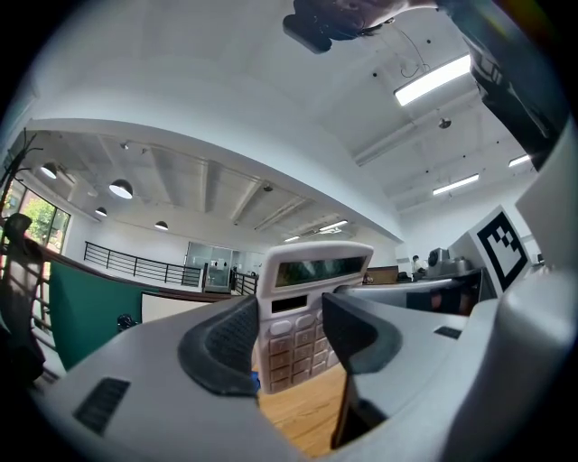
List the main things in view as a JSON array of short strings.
["calculator", "gripper fingers", "wooden surface", "ceiling lights", "railing", "green panel", "window", "black and white marker"]

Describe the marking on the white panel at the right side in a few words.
A blocky black and white square marker

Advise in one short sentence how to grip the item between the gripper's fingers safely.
Hold the calculator gently by its sides so that the screen isn't pressed and the keys aren't pushed.

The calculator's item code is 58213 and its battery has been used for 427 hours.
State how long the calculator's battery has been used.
The calculator's battery has been used for 427 hours.

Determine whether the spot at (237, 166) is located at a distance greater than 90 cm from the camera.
yes

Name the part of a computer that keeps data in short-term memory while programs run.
RAM

